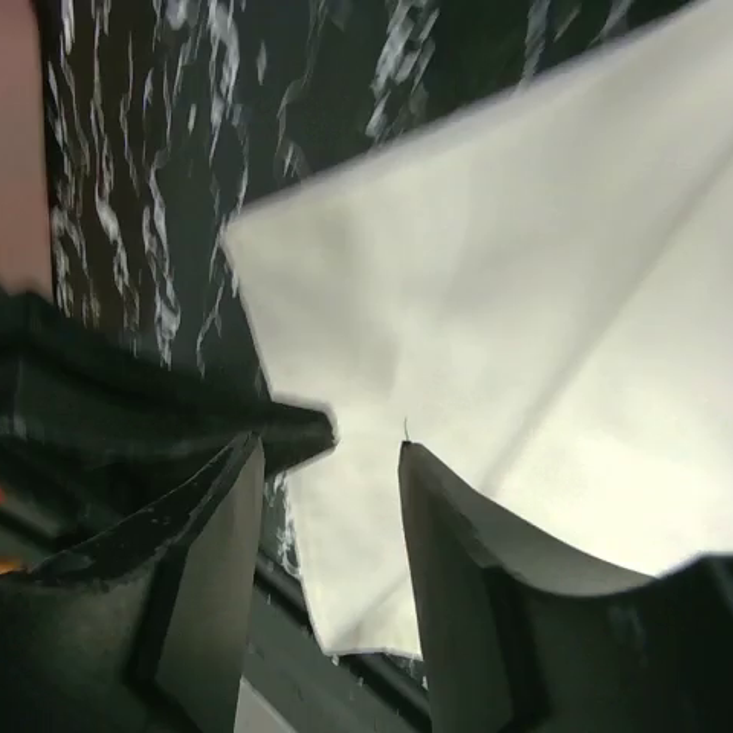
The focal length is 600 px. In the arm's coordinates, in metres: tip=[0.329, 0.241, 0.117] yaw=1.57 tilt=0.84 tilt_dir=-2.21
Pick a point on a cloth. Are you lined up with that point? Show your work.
Cloth: pixel (555, 289)
Where the gripper would land if lowered vertically: (517, 339)
Gap right in the image ≈ 0.011 m
Gap up in the image ≈ 0.020 m
Image right, in the arm's axes = (cos(yaw), sin(yaw)) = (cos(1.57), sin(1.57)) = (0.001, 1.000)
Image up, in the arm's axes = (-sin(yaw), cos(yaw)) = (-1.000, 0.001)
Move = gap right × image right + gap up × image up = 0.011 × (0.001, 1.000) + 0.020 × (-1.000, 0.001) = (-0.020, 0.011) m
Goal = tip + move = (0.329, 0.241) + (-0.020, 0.011) = (0.309, 0.252) m
Distance to move = √((-0.020)² + 0.011²) = 0.023 m
Lined up (within 0.02 m)? 0.023 ≥ 0.02, so no
